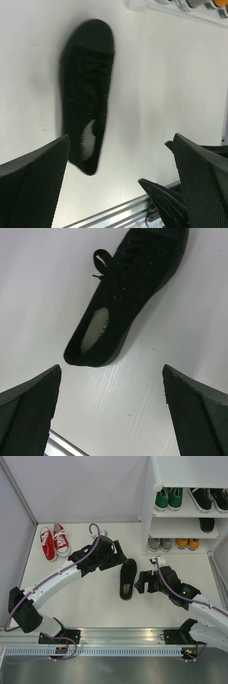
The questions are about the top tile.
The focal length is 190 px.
Query: Point (178, 117) or the black shoe at (86, 95): which one is nearer the camera? Answer in a sentence.
Result: Of point (178, 117) and the black shoe at (86, 95), the camera is closer to the black shoe at (86, 95).
Query: Point (15, 145) or point (61, 218), which one's closer? Answer in a sentence.
Result: Checking point (61, 218) against point (15, 145), the one with less depth is point (15, 145).
Query: Which sits closer to the camera, point (216, 206) or point (38, 12), in this frame? Answer in a sentence.
Result: Between point (216, 206) and point (38, 12), the one closer to the camera is point (216, 206).
Query: I need to know: is point (219, 147) over 14 centimeters from the camera?
Result: yes
Query: Point (178, 117) is how far from the black shoe at (86, 95)? Answer in a sentence.
Result: As the crow flies, the black shoe at (86, 95) to point (178, 117) is 28.3 centimeters.
